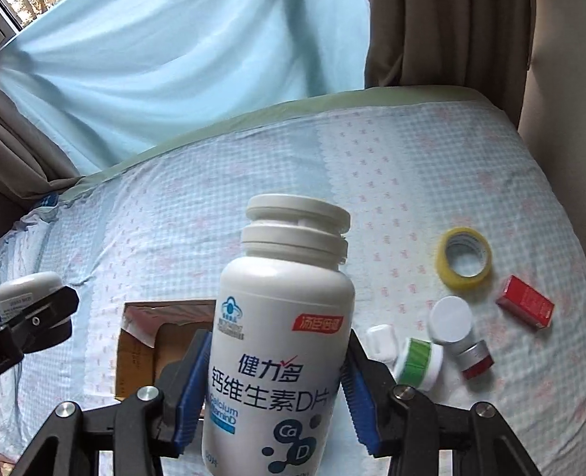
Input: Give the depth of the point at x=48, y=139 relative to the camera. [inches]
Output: about 32.8 inches
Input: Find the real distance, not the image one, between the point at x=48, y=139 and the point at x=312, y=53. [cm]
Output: about 108.5 centimeters
